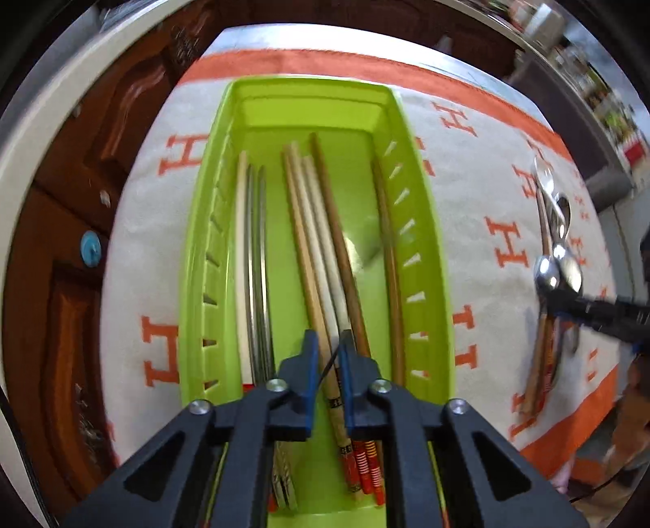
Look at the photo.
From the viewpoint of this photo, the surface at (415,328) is 126 millimeters away.
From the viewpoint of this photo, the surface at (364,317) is 145 millimeters away.
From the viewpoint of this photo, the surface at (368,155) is 174 millimeters away.
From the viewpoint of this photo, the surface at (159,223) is 146 millimeters away.
